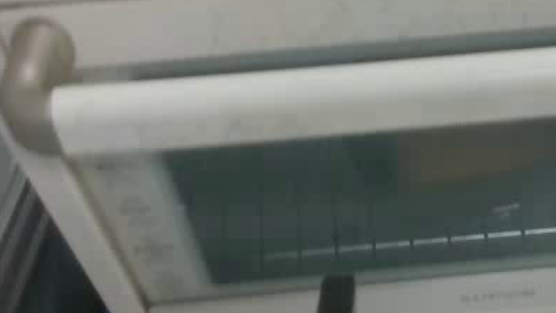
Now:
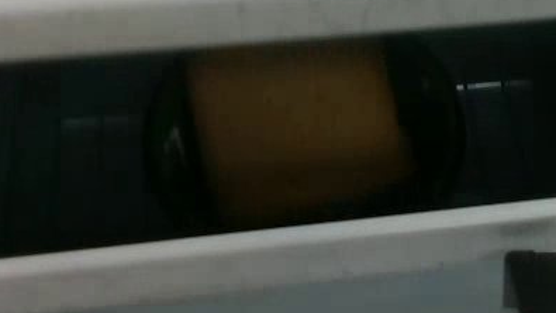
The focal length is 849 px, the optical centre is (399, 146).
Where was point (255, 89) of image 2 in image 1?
hidden
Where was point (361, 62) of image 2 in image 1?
hidden
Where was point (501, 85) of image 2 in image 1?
out of view
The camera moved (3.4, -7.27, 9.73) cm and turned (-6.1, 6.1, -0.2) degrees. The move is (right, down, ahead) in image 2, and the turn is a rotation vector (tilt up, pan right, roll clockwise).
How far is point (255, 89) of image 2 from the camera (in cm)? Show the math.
Same point in image 1: hidden, so can't triangulate
Depth ≈ 41.6 cm
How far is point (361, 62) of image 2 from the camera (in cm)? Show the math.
Same point in image 1: hidden, so can't triangulate
Depth ≈ 42.5 cm
